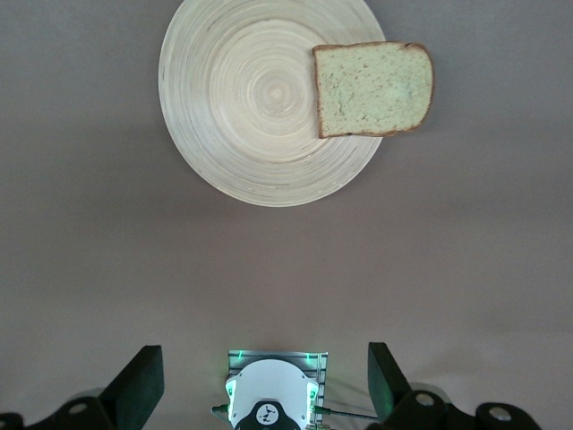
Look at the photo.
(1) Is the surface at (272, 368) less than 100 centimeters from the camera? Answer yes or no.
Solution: Yes
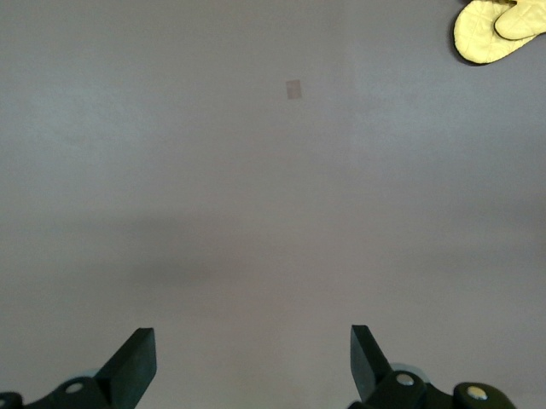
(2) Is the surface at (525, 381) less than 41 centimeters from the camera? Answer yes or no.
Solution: No
